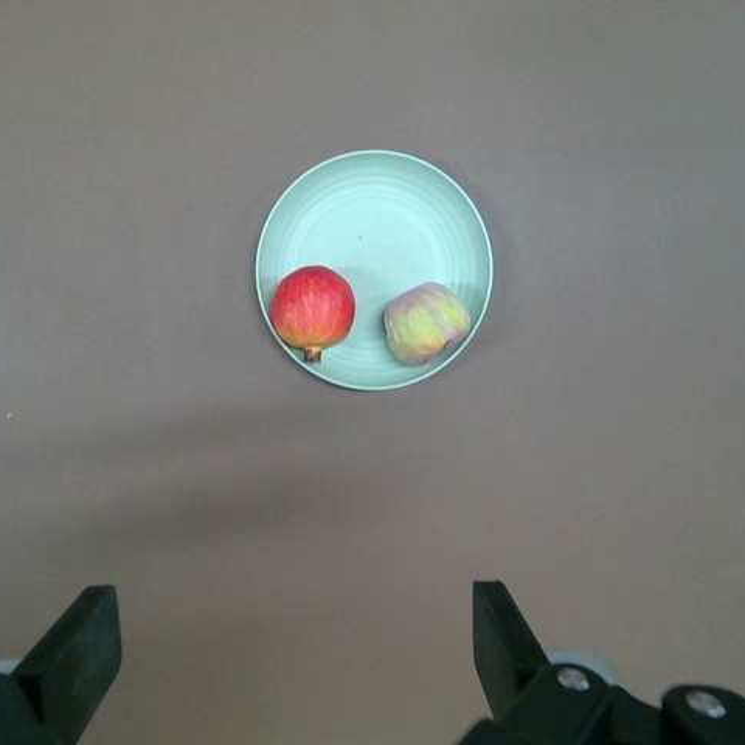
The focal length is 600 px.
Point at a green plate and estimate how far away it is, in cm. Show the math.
Pixel: (379, 216)
Endpoints: (374, 151), (374, 388)
Apparent span = 388 - 151 = 237 px
Physical span: about 22.6 cm
Distance = focal length * physical span / apparent span = 600 * 22.6 / 237 = 57.2 cm
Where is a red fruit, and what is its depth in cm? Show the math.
Pixel: (312, 311)
Endpoints: (283, 339), (343, 278)
Apparent span = sqrt((343 - 283)^2 + (339 - 278)^2) = 86 px
Physical span: about 7.5 cm
Distance = focal length * physical span / apparent span = 600 * 7.5 / 86 = 52.3 cm
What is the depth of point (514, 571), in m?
0.620
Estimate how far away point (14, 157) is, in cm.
57.9
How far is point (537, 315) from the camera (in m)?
0.596
